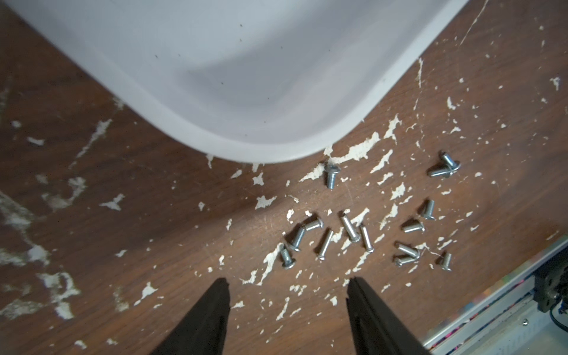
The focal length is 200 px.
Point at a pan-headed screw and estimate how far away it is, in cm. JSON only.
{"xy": [417, 226], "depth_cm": 17.1}
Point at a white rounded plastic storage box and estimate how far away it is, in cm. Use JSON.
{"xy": [255, 79], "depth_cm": 11.4}
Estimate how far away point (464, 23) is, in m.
0.149
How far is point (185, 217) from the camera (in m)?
0.122
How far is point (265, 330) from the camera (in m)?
0.157
